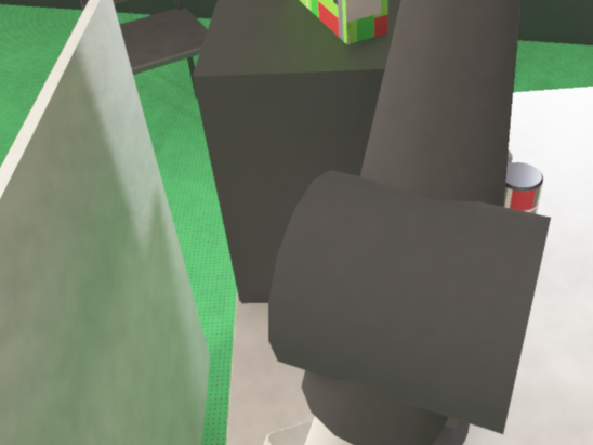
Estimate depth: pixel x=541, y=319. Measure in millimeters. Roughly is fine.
Pixel x=541, y=319 sits about 993 mm away.
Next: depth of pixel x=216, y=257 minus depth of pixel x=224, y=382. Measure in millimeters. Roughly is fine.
388 mm behind.
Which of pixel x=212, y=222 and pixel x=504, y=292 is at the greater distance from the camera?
I think pixel x=212, y=222.
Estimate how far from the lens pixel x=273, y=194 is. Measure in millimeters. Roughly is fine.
It's roughly 907 mm from the lens.
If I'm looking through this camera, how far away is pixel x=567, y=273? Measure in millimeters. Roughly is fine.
The camera is 1054 mm from pixel x=567, y=273.
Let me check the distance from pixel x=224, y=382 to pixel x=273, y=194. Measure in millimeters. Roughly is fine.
roughly 1241 mm
